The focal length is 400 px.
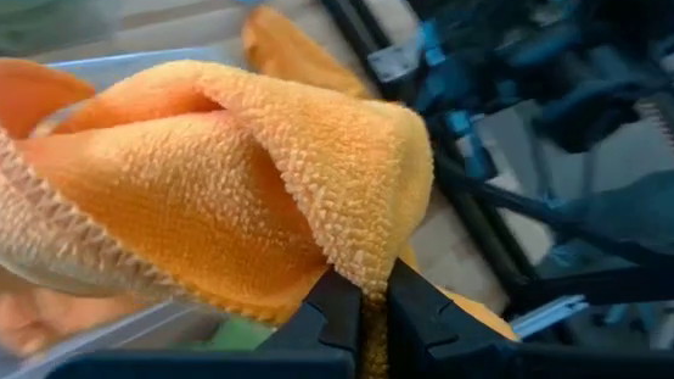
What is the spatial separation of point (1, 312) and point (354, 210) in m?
0.34

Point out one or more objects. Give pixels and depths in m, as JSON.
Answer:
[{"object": "orange microfiber towel", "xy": [184, 178], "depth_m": 0.106}]

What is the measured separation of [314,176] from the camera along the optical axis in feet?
0.30

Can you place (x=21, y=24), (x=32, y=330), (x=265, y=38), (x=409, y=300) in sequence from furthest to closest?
(x=265, y=38), (x=21, y=24), (x=32, y=330), (x=409, y=300)

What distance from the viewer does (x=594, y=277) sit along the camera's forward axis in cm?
51.9

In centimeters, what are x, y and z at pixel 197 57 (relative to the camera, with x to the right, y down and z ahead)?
(-16.7, -15.7, 47.5)

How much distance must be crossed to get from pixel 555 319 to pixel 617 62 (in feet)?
1.23

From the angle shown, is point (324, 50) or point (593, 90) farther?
point (324, 50)

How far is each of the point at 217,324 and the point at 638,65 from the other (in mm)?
434

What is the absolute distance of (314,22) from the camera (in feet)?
1.92

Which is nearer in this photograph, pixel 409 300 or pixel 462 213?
pixel 409 300

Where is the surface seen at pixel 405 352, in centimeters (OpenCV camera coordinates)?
(1.2, 2.9, 7.0)

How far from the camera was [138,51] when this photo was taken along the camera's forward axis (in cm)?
44.2

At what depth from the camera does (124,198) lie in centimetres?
10.7

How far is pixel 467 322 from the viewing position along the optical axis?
2.63 inches

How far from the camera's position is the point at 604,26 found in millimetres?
331

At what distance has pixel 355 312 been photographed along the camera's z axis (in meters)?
0.07

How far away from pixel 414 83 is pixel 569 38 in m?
0.27
